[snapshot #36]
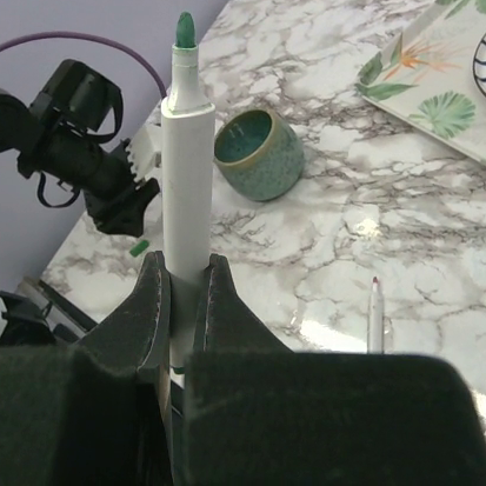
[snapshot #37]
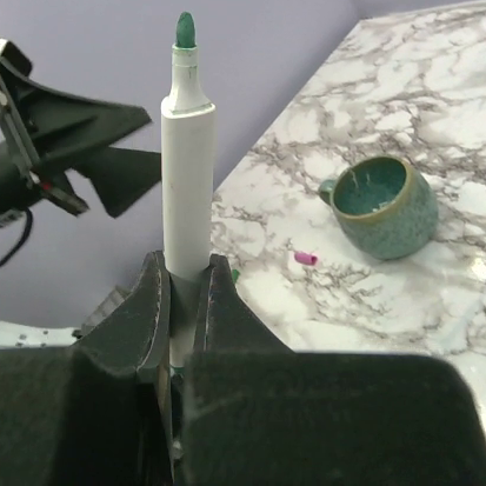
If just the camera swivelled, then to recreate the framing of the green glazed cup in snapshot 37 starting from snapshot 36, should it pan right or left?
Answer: Left.
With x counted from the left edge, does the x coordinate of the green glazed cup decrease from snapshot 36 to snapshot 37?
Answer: No.
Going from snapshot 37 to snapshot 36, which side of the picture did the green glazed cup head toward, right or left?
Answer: Left.
